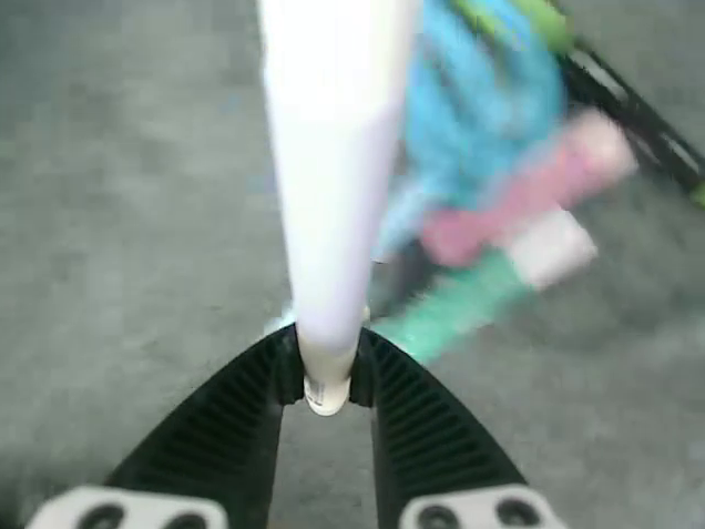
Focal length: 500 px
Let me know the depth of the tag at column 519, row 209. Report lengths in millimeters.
167
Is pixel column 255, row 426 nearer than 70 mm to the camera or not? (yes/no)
no
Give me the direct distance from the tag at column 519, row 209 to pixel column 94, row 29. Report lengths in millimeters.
150
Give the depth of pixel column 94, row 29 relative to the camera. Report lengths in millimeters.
163
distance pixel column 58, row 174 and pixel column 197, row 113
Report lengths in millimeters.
56
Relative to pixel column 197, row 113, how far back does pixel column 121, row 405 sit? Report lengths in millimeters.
37
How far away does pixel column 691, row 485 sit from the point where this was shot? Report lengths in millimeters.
205
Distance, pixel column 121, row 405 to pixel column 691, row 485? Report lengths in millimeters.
238
